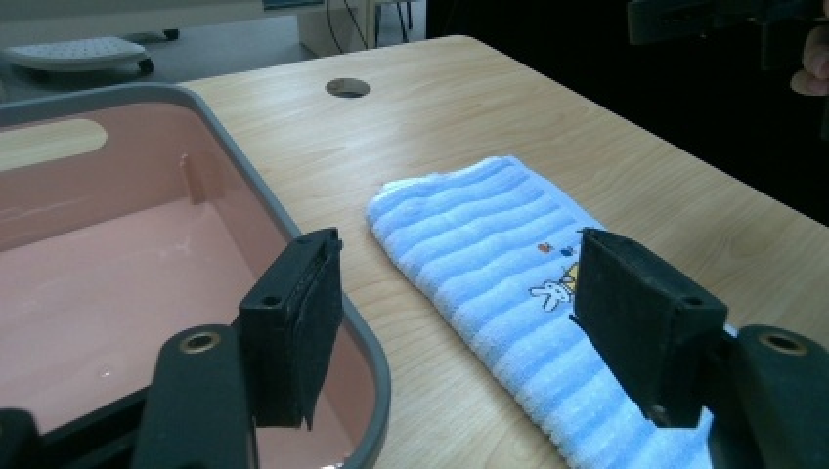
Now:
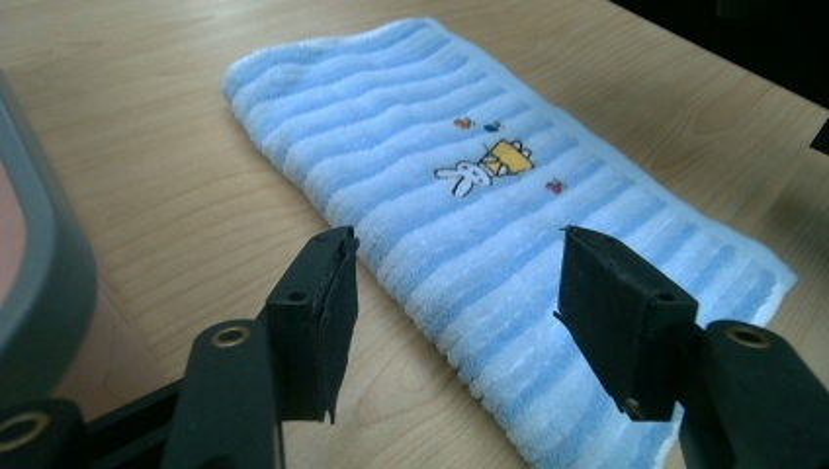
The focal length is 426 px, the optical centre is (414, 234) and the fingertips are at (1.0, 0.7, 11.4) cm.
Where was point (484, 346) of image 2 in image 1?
[579, 430]
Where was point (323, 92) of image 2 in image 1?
[439, 220]
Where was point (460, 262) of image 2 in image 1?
[556, 364]
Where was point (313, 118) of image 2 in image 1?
[436, 243]
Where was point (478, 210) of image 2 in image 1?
[563, 322]
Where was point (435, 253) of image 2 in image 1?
[538, 356]
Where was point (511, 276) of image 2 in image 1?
[593, 377]
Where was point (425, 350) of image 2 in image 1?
[530, 429]
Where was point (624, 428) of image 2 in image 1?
out of view
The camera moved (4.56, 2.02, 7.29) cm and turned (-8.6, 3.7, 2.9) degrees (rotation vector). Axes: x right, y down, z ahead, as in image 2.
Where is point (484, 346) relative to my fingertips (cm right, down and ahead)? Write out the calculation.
In image 1: (579, 430)
Lens distortion: small
Without the rotation = (579, 430) rotated by (8.6, -3.7, -2.9) degrees = (548, 347)
Parallax in x = 548 - 484 = 64 px
Pixels from centre = 548 - 414 = 134 px
Depth = (focal length * move right - pixels from centre * move ahead) / parallax = (426 * 4.56 - 134 * 7.29) / 64 = (1942.56 - 976.86) / 64 = 965.7 / 64 = 15.1 cm
Right of the camera = (x - centre x) * depth / focal length = (484 - 414) * 15.1 / 426 = 2.5 cm
Down from the camera = (y - centre y) * depth / focal length = (346 - 234) * 15.1 / 426 = 4.0 cm
Offset = (right, down, depth) - fingertips = (2.5, 4.0, 15.1) - (1.0, 0.7, 11.4) = (1.5, 3.3, 3.7) cm
Would the fingertips close on that exact spot? no
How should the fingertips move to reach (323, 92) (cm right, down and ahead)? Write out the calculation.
In image 1: (439, 220)
Lens distortion: small
Without the rotation = (439, 220) rotated by (8.6, -3.7, -2.9) degrees = (409, 155)
Parallax in x = 409 - 323 = 86 px
Pixels from centre = 409 - 414 = -5 px
Depth = (focal length * move right - pixels from centre * move ahead) / parallax = (426 * 4.56 - (-5) * 7.29) / 86 = (1942.56 - (-36.45)) / 86 = 1979.01 / 86 = 23.0 cm
Right of the camera = (x - centre x) * depth / focal length = (323 - 414) * 23.0 / 426 = -4.9 cm
Down from the camera = (y - centre y) * depth / focal length = (92 - 234) * 23.0 / 426 = -7.7 cm
Offset = (right, down, depth) - fingertips = (-4.9, -7.7, 23.0) - (1.0, 0.7, 11.4) = (-5.9, -8.4, 11.6) cm
Would the fingertips close on that exact spot? no
